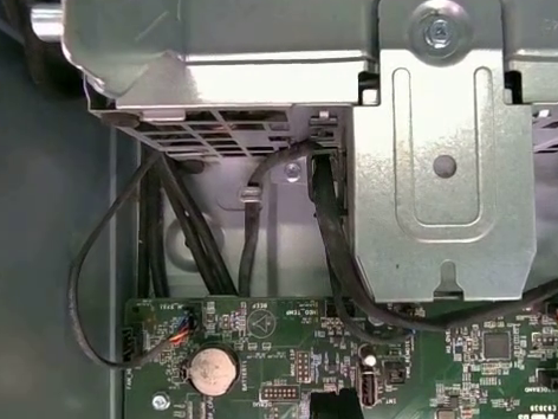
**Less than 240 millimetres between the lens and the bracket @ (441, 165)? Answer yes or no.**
Yes

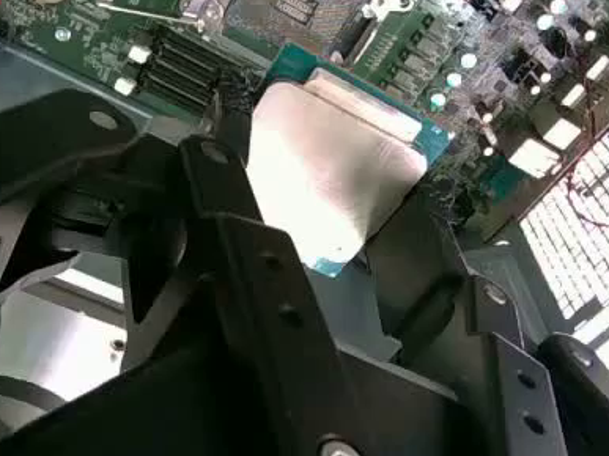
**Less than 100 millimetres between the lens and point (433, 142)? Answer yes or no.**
No

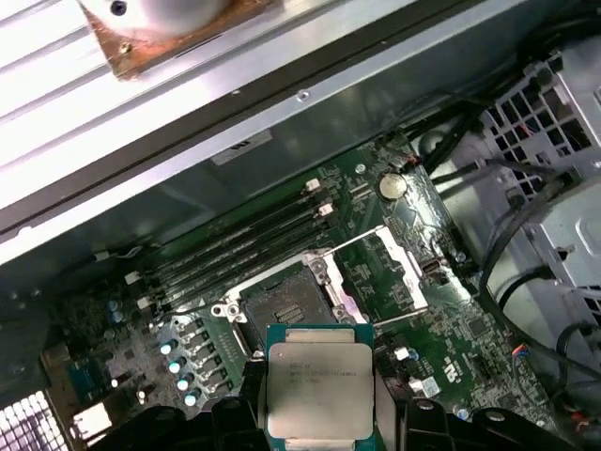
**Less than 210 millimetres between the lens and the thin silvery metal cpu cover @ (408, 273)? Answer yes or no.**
No

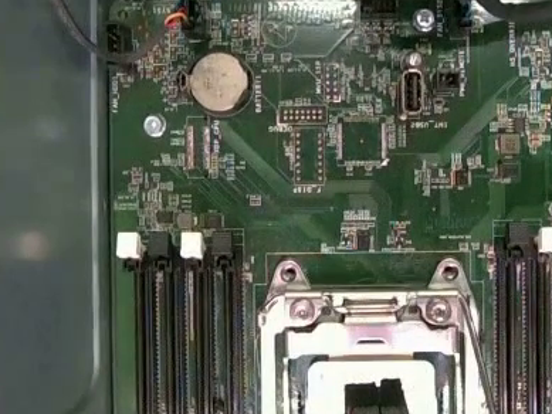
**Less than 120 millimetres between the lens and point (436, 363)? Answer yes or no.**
No

